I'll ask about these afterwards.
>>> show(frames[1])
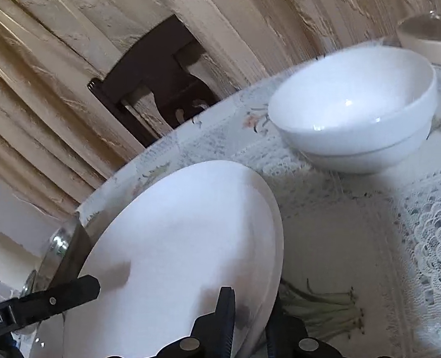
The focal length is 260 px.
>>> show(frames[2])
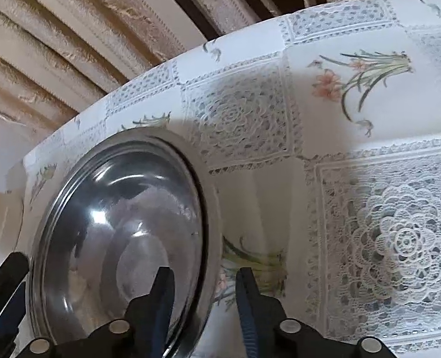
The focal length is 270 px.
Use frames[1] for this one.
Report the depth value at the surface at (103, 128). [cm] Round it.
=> 77
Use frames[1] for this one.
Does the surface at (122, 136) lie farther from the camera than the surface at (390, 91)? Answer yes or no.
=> yes
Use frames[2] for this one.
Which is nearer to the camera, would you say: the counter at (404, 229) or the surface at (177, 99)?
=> counter at (404, 229)
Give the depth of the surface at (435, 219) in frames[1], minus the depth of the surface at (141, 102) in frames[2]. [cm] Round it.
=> -17
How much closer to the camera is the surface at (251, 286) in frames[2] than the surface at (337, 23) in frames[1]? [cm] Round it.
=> 37
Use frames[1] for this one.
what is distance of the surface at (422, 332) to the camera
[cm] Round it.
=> 7
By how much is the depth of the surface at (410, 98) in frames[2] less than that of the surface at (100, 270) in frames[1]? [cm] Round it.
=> 9
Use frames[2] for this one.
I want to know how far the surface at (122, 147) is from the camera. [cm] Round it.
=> 17
